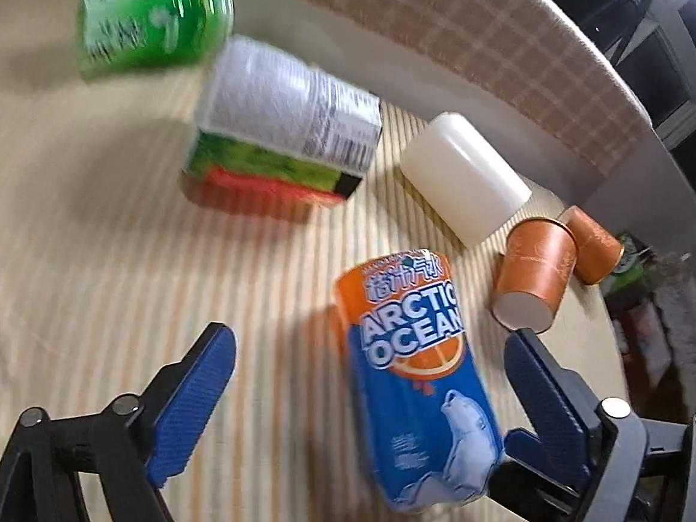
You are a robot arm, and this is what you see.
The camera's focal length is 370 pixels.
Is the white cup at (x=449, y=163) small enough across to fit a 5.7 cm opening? No.
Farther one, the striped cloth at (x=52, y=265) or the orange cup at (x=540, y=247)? The orange cup.
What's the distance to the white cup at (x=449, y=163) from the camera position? ~27.2 cm.
